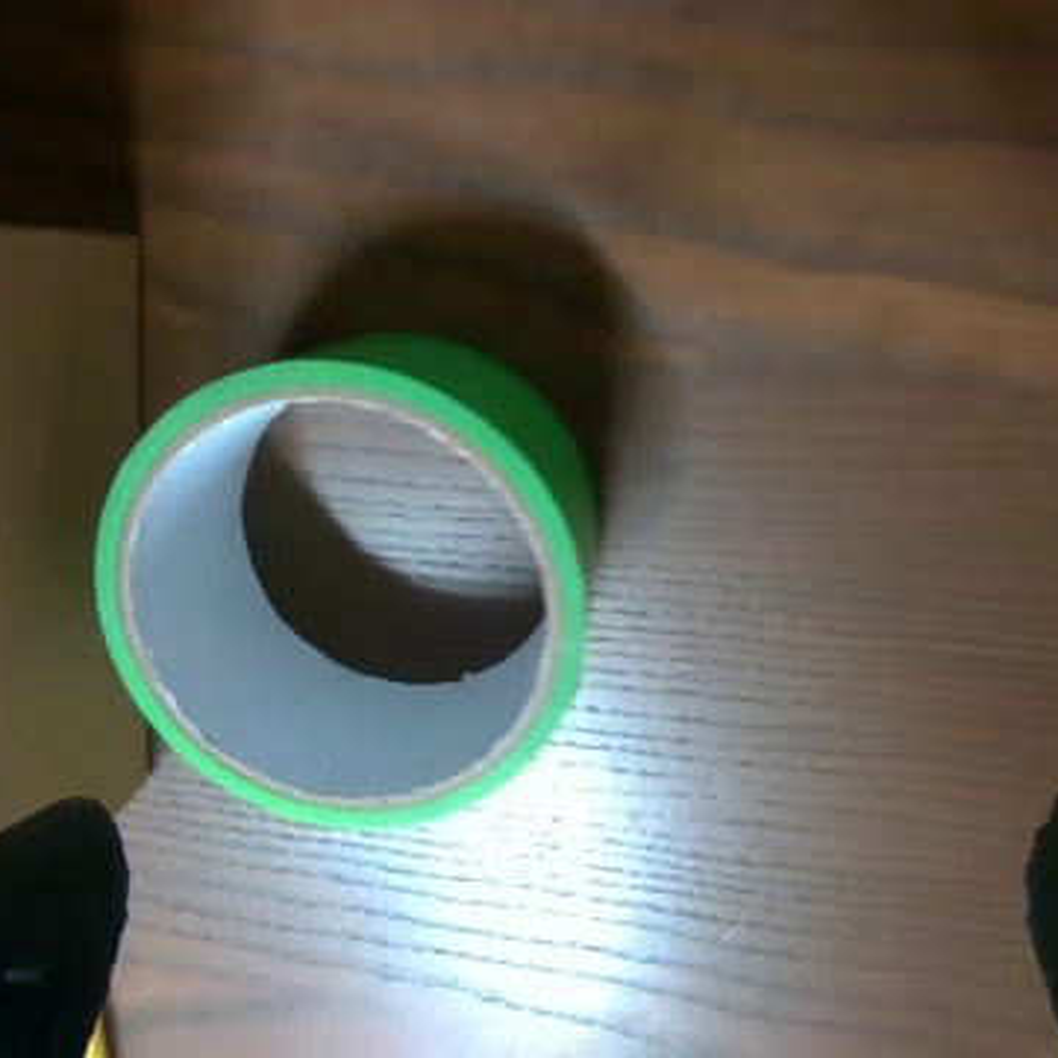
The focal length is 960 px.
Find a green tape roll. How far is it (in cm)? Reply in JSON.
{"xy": [345, 747], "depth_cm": 19.8}
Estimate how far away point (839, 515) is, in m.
0.205
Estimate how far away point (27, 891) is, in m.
0.080
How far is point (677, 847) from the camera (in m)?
0.232
